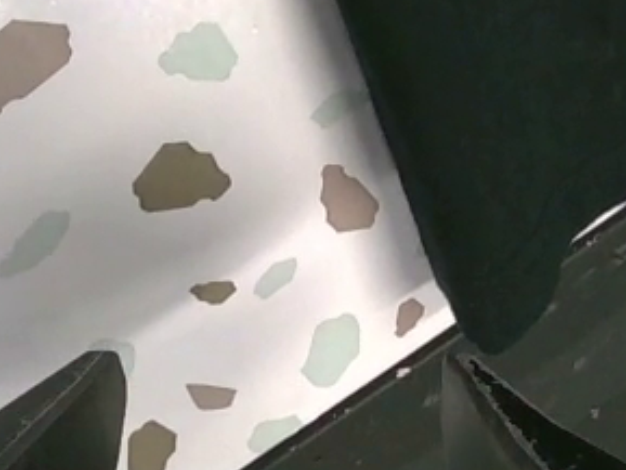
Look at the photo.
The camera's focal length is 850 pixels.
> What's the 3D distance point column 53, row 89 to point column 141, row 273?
4 centimetres
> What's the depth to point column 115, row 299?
17 centimetres
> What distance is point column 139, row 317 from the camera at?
18 centimetres
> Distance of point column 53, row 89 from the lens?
15 centimetres
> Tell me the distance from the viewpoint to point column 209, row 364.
19 centimetres
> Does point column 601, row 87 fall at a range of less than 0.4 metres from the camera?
yes
